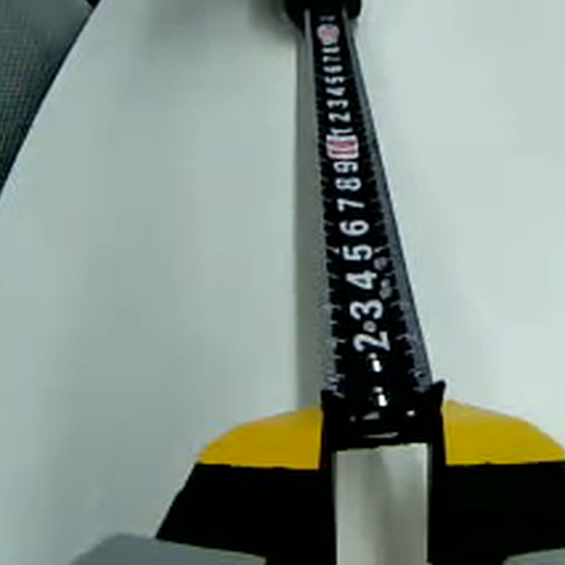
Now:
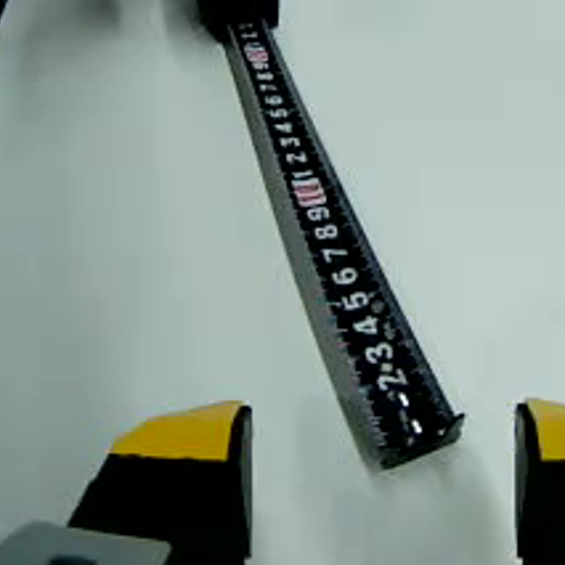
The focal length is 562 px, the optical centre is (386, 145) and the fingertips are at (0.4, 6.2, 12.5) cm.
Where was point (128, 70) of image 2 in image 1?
[214, 59]
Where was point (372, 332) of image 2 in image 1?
[372, 317]
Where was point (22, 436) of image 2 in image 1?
[28, 384]
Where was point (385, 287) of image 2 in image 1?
[401, 272]
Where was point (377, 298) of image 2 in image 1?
[388, 280]
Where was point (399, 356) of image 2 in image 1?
[394, 350]
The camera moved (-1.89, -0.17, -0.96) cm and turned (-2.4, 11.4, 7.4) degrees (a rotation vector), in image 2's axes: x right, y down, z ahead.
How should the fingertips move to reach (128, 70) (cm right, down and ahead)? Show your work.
In image 1: (214, 59)
Lens distortion: too large to triangulate
Depth by eye ≈ 28.7 cm
Right of the camera ≈ -14.3 cm
Down from the camera ≈ -4.2 cm
From the fingertips = (right, down, depth) - fingertips = (-14.3, -4.2, 28.7) - (0.4, 6.2, 12.5) = (-14.7, -10.4, 16.2) cm
Between the fingers? no
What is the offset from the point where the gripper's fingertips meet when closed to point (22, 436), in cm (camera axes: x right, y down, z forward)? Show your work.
In image 1: (28, 384)
Lens distortion: too large to triangulate
Depth by eye ≈ 14.3 cm
Right of the camera ≈ -12.5 cm
Down from the camera ≈ 10.0 cm
From the fingertips = (right, down, depth) - fingertips = (-12.5, 10.0, 14.3) - (0.4, 6.2, 12.5) = (-12.9, 3.8, 1.8) cm
Between the fingers? no
